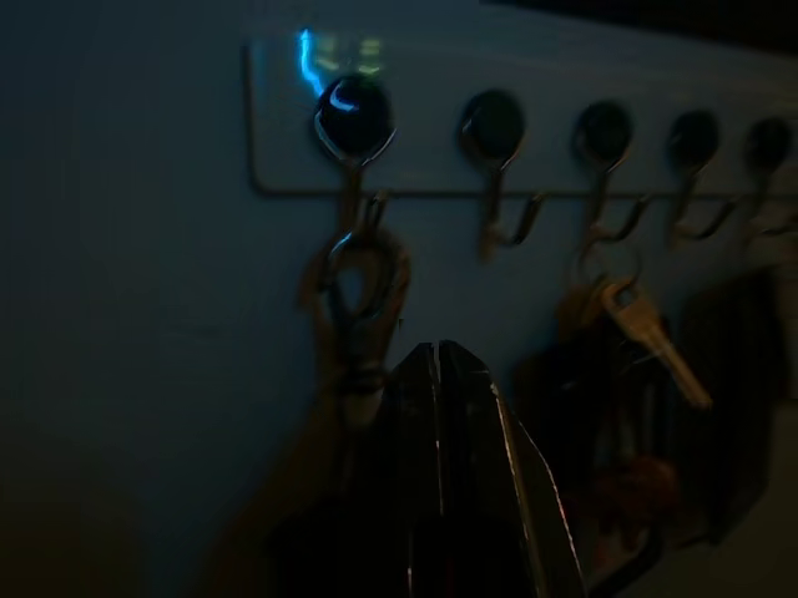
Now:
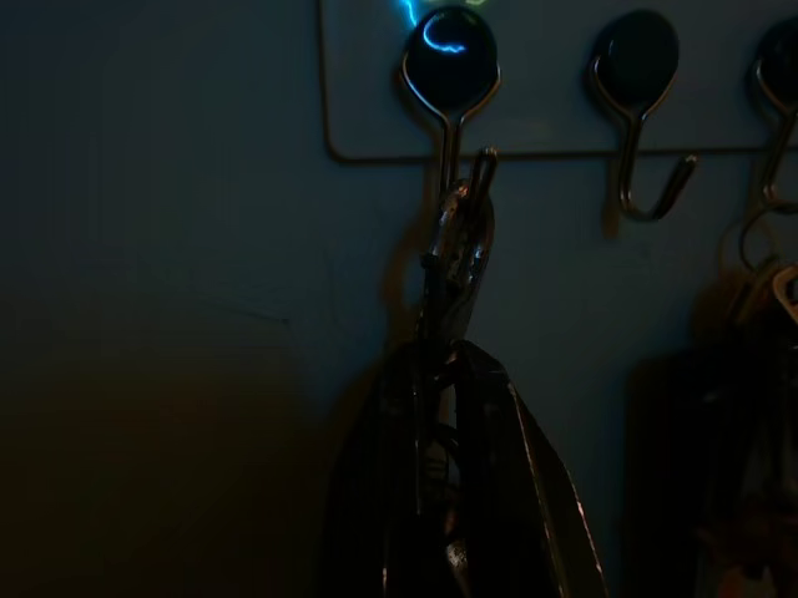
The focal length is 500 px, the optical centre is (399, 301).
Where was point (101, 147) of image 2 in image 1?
[44, 175]
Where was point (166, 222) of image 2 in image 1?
[105, 243]
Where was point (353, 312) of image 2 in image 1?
[275, 323]
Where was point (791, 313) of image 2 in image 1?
[617, 317]
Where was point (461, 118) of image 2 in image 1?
[363, 163]
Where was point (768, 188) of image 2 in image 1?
[595, 224]
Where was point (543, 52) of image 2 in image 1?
[426, 115]
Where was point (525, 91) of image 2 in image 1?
[414, 144]
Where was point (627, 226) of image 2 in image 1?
[496, 251]
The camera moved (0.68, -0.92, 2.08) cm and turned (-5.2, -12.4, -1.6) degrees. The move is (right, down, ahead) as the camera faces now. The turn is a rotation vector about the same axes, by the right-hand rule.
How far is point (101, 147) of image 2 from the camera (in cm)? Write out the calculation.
Match in image 1: (44, 175)
Lens distortion: small
Corrected for the turn = (44, 175) rotated by (5.2, 12.4, 1.6) degrees = (184, 135)
Disparity in x = 184 - 101 = 83 px
Pixels from centre = 184 - 399 = -215 px
Depth = (focal length · move right - pixels from centre · move ahead) / disparity = (500 · 0.68 - (-215) · 2.08) / 83 = (340 - (-447.2)) / 83 = 787.2 / 83 = 9.5 cm
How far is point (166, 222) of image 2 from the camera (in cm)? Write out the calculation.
Match in image 1: (105, 243)
Lens distortion: small
Corrected for the turn = (105, 243) rotated by (5.2, 12.4, 1.6) degrees = (235, 198)
Disparity in x = 235 - 166 = 69 px
Pixels from centre = 235 - 399 = -164 px
Depth = (focal length · move right - pixels from centre · move ahead) / disparity = (500 · 0.68 - (-164) · 2.08) / 69 = (340 - (-341.12)) / 69 = 681.12 / 69 = 9.9 cm
